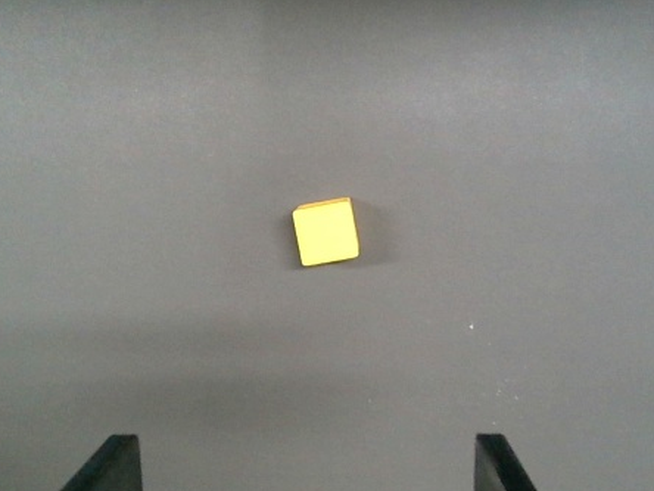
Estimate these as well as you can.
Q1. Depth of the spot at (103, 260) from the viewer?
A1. Estimated at 22.2in.

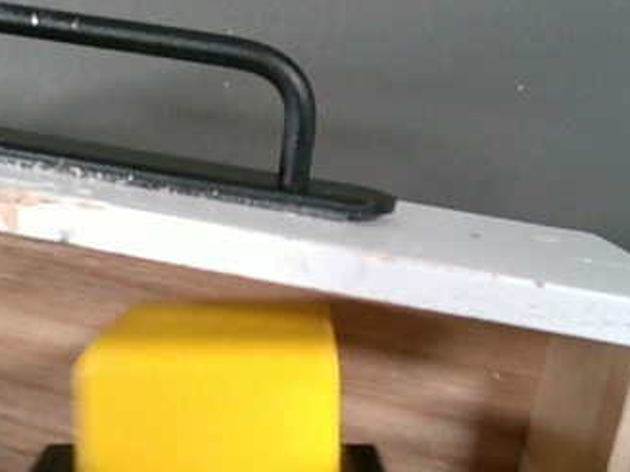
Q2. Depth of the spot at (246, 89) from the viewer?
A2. Estimated at 12.3in.

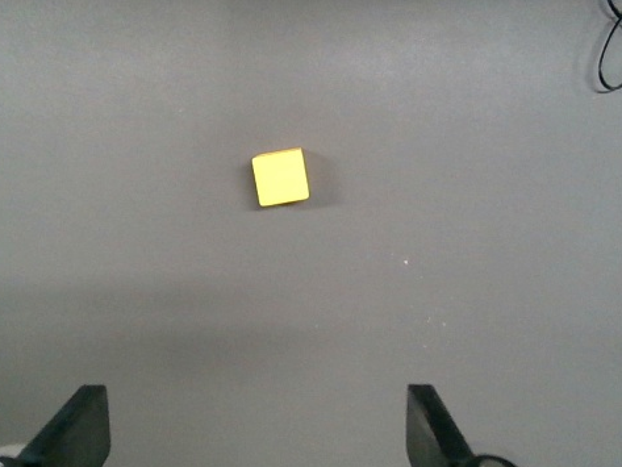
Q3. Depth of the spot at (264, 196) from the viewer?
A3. Estimated at 20.1in.

